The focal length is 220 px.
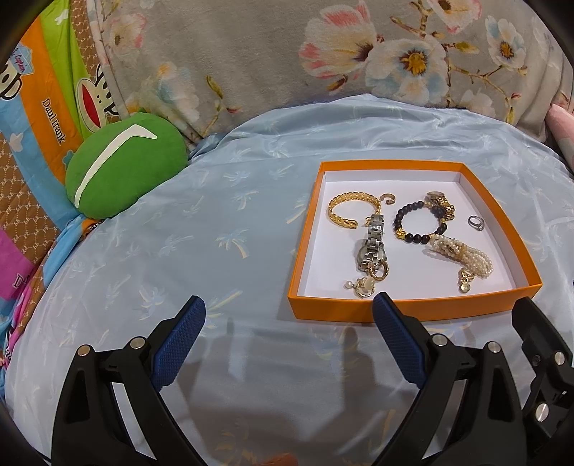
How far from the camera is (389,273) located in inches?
6.51

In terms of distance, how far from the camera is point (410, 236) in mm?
182

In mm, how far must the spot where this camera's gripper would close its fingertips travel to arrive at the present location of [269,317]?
42

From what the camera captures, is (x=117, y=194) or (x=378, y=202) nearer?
(x=378, y=202)

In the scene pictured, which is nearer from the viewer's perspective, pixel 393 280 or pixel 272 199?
pixel 393 280

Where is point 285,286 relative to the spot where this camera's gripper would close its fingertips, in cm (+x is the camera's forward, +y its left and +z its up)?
(4.9, 0.1, -1.0)

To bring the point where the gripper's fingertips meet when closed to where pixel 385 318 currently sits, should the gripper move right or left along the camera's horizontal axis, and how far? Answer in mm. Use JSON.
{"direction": "right", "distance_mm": 48}

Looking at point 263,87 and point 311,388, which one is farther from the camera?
point 263,87

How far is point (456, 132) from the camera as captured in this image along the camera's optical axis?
1.026 feet

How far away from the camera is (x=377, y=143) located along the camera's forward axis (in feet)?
1.190

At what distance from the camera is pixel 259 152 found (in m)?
0.424

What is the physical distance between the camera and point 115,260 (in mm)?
261

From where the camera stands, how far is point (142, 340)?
0.216 ft

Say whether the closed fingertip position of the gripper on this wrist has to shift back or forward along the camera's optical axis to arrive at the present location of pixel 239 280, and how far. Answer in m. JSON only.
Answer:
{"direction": "forward", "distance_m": 0.063}

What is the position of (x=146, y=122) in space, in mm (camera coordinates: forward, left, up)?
(450, 377, 295)

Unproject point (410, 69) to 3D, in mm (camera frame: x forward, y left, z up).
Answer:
(334, -278, 367)

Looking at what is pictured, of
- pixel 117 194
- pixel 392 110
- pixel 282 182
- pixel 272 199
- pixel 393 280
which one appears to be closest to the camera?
pixel 393 280

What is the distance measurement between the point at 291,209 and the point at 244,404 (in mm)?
212

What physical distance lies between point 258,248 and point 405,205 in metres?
0.163

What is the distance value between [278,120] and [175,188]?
25.9cm

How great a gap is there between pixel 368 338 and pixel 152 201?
1.416 feet

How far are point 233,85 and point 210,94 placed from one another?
0.066 metres

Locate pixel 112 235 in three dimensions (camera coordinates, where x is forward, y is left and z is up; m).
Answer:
(0.327, 0.334, -0.005)

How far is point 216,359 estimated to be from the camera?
135 mm

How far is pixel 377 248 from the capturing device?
0.171m

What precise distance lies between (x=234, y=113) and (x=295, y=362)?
54.5cm

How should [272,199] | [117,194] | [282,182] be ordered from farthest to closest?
[117,194]
[282,182]
[272,199]
